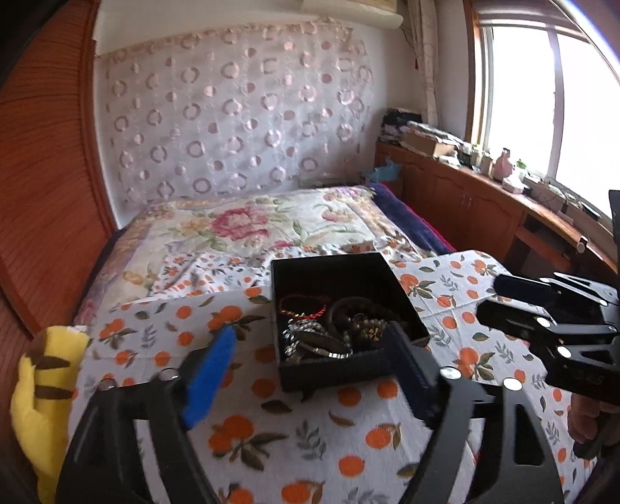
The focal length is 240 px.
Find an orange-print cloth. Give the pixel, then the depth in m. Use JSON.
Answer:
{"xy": [349, 438], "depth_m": 0.156}

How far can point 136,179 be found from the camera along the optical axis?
1.540 metres

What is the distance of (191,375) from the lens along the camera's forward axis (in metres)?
0.070

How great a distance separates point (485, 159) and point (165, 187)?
2511 millimetres

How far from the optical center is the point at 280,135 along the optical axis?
176.7cm

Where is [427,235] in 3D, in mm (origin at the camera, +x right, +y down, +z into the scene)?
(528, -128, 971)

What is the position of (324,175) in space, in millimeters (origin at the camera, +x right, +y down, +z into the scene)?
(138, -798, 2049)

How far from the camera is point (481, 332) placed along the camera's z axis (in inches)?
9.26

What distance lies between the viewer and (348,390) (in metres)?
0.194

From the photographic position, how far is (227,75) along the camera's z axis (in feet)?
4.374

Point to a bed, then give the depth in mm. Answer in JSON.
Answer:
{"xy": [248, 217], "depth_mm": 1079}

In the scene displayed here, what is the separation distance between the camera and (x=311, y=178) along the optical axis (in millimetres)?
2054

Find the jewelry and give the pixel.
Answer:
(337,354)

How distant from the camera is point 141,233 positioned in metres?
0.895

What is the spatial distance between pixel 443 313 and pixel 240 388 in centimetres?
25.2

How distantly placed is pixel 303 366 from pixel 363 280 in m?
0.147

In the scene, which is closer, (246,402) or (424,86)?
(246,402)

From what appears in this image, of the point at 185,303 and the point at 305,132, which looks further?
the point at 305,132

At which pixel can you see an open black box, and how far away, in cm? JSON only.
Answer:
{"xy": [329, 271], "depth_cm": 27.0}

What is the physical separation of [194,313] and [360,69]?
7.347ft
